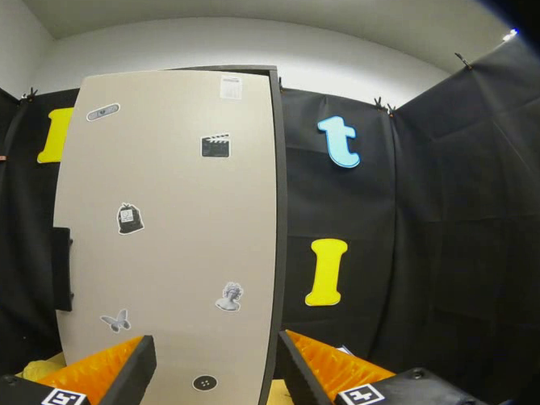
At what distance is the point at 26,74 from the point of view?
30.34 inches

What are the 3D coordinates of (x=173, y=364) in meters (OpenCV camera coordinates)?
(-0.132, 0.282, 0.303)

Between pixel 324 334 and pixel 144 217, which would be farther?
pixel 324 334

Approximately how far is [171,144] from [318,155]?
740 mm

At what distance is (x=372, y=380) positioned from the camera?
8.0 centimetres

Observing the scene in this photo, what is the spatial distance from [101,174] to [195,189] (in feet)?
0.516

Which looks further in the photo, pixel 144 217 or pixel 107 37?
pixel 107 37

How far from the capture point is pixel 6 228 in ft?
2.071

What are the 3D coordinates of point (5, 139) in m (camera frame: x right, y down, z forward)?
(-1.172, -0.381, 0.679)

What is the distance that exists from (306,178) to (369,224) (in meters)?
0.334

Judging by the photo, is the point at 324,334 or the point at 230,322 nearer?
the point at 230,322

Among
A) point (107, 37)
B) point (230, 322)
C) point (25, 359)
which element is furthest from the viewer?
point (107, 37)

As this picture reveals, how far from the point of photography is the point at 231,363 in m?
0.319

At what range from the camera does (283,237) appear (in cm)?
36.1

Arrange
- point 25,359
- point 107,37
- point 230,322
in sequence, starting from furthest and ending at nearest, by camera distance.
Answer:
point 107,37, point 25,359, point 230,322

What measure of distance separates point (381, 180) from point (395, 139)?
0.837 ft

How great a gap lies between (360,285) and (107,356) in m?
1.011

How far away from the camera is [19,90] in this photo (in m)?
0.751

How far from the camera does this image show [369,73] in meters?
1.243

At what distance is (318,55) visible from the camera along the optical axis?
1203 millimetres

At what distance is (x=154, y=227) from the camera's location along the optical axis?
13.35 inches

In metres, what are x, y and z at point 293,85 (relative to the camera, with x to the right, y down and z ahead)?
(0.139, -0.626, 1.114)

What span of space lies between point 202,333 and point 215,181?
254 mm
